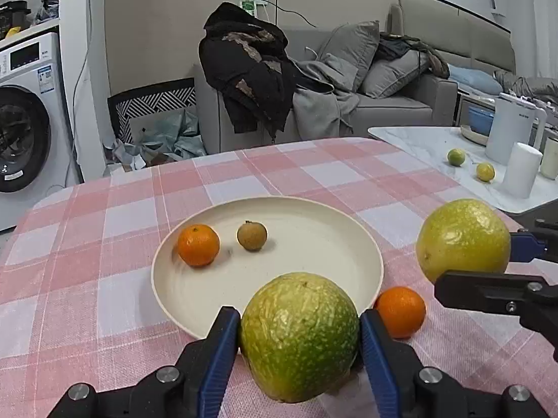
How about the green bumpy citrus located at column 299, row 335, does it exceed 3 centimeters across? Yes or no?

yes

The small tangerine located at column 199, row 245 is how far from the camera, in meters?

It's roughly 0.261 meters from the lens.

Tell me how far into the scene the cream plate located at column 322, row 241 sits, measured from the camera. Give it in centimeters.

It's 31.1 centimeters away.

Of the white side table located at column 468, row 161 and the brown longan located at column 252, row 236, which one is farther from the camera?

The white side table lies farther out.

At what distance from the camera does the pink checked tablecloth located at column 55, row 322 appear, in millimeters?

The depth is 205 millimeters.

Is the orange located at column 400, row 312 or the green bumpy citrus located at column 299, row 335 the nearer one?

The closer one is the green bumpy citrus.

